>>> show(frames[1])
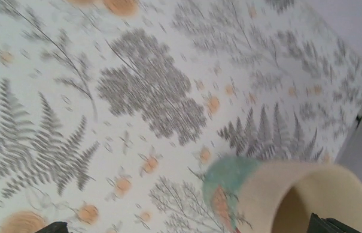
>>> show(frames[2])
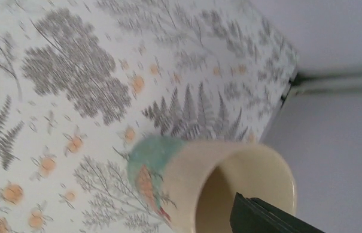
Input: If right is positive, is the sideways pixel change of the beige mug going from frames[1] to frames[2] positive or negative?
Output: negative
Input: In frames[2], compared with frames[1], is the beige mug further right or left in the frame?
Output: left
